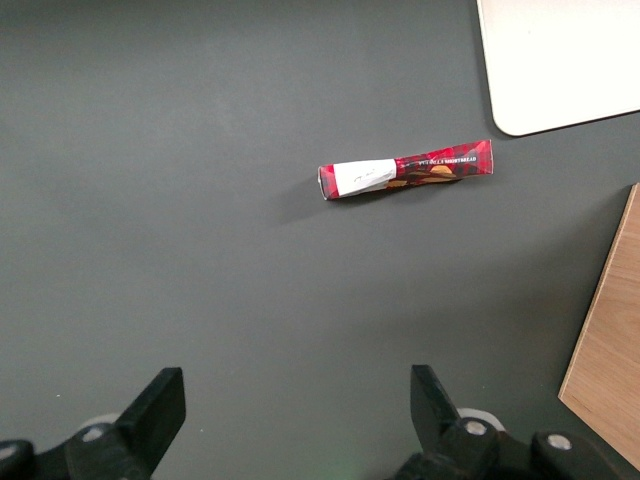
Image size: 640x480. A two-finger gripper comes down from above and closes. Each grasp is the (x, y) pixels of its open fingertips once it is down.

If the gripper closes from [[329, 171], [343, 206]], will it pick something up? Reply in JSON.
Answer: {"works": false, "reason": "finger_hits_object"}

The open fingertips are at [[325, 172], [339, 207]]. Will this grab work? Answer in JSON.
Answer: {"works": false, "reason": "finger_hits_object"}

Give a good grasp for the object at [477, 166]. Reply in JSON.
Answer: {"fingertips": [[403, 149], [408, 186]]}

